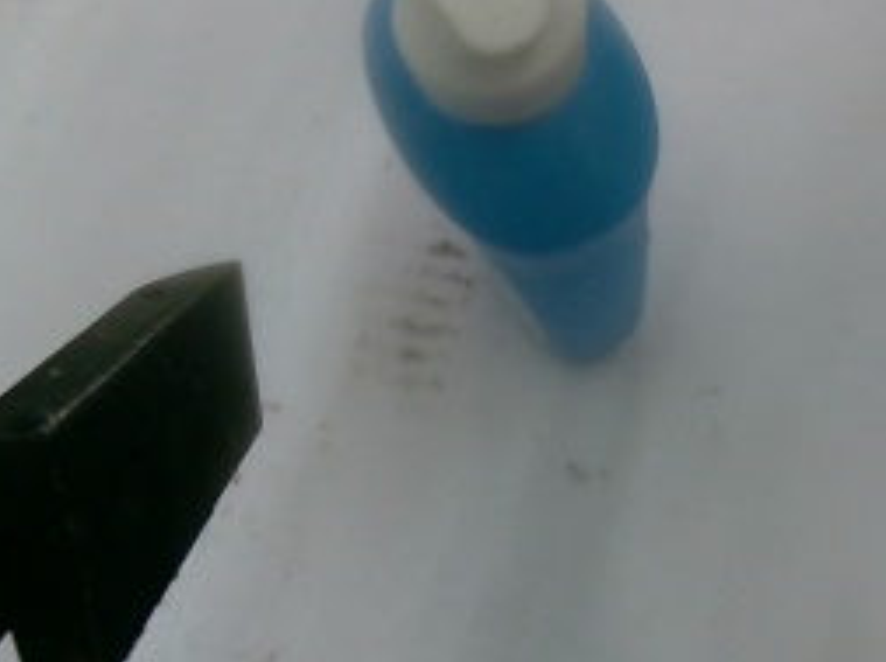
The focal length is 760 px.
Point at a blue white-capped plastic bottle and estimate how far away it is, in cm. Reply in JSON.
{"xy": [509, 85], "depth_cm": 11.9}
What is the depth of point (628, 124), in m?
0.140
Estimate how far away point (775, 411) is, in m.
0.285
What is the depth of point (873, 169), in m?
0.301
